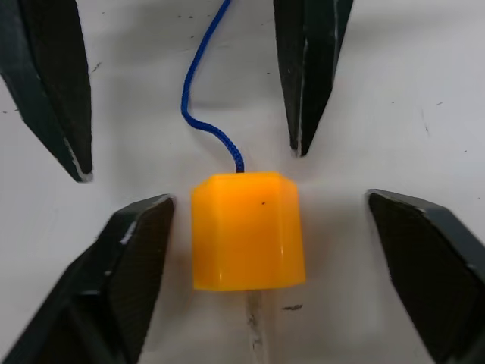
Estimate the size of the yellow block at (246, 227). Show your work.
Physical span ≈ 3.0 cm
Endpoints: (245, 173), (249, 289)
Span in the image = √((249 - 245)² + (289 - 173)²) = 116 px
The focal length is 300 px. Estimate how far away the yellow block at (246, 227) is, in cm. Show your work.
Depth = focal length × physical span / span in the image = 300 × 3.0 / 116 = 7.8 cm
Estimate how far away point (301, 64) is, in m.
0.068
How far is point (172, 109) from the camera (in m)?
0.109
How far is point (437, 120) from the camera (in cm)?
10.6
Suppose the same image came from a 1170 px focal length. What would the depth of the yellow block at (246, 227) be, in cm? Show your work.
Depth = focal length × physical span / span in the image = 1170 × 3.0 / 116 = 30.3 cm
